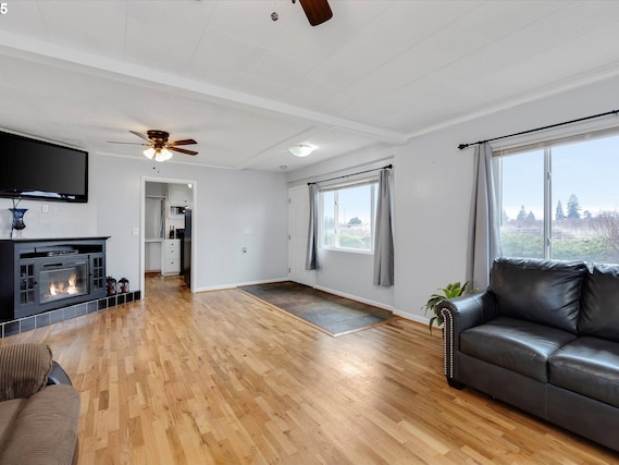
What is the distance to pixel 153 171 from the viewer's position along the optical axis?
17.5 feet

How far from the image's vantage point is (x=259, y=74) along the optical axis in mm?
2409

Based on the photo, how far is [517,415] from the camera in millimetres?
2076

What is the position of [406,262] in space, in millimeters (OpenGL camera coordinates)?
(1304, -411, -4135)

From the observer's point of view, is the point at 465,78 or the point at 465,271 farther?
the point at 465,271

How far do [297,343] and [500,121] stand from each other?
312cm

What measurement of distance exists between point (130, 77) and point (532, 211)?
372cm

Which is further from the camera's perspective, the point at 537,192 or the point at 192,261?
the point at 192,261

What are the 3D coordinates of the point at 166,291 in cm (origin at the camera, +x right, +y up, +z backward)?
(-277, -114, -587)

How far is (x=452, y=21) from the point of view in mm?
1821

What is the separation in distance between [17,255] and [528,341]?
5.21m

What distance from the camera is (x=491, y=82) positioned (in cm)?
261

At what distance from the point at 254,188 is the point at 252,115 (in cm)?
319

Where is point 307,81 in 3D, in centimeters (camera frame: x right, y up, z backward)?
(-2, 126, -253)

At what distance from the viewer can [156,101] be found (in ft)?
9.58

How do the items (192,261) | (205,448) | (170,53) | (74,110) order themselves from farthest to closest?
(192,261) > (74,110) > (170,53) > (205,448)

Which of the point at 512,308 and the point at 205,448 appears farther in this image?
the point at 512,308

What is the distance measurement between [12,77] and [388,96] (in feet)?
10.4

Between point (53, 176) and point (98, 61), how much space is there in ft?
9.71

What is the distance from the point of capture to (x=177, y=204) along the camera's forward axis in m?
8.03

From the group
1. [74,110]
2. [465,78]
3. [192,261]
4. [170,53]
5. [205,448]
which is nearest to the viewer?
[205,448]

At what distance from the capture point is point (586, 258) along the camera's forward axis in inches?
106

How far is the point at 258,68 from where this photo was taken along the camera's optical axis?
2311 millimetres
